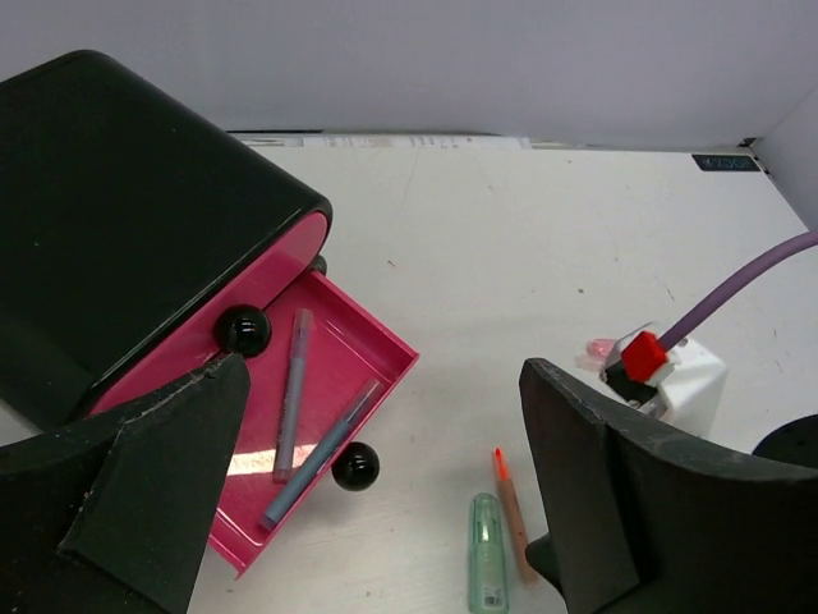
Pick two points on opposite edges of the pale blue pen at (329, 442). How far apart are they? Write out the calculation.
Actual size ≈ 11.6 cm
Edges: (264, 526), (377, 382)
Size in pixels = √((377 − 264)² + (526 − 382)²) = 183 px
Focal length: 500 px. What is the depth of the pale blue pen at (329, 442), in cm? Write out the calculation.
Depth = focal length × actual size ÷ size in pixels = 500 × 11.6 ÷ 183 = 31.7 cm
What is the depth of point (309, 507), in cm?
37.5
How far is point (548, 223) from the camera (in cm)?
58.0
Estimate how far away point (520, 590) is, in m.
0.37
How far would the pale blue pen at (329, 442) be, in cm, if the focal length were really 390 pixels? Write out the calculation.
Depth = focal length × actual size ÷ size in pixels = 390 × 11.6 ÷ 183 = 24.7 cm
